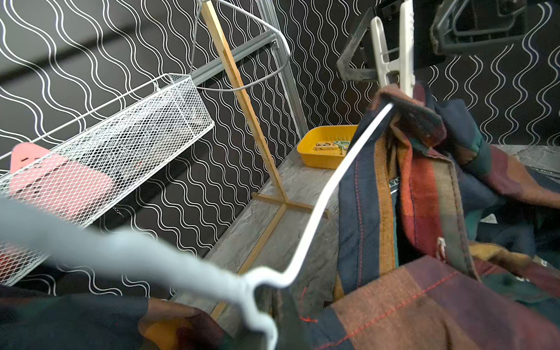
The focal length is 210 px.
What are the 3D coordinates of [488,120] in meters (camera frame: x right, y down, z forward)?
(0.538, -0.131, 0.555)

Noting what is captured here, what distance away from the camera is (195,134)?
0.423 meters

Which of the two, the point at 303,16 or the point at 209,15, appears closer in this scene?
the point at 209,15

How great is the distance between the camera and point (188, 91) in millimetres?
397

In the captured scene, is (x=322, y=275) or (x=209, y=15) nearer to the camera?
(x=209, y=15)

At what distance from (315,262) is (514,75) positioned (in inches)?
23.28

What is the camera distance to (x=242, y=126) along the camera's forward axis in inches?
27.31

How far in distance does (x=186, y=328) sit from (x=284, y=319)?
22.5 centimetres

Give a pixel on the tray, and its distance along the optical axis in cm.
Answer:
(319, 161), 69.4 cm

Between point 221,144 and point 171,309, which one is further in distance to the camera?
point 221,144

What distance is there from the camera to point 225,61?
39.8 cm

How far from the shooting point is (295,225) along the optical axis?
1.866 feet

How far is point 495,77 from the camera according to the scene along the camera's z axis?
49.6 cm

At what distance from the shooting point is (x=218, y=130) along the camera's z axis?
2.054ft

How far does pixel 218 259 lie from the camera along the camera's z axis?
571 millimetres

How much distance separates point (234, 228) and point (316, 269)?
28.1cm

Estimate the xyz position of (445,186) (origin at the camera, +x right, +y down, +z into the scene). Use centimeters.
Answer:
(11.1, 0.7, 14.5)

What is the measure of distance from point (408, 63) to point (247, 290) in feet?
0.638
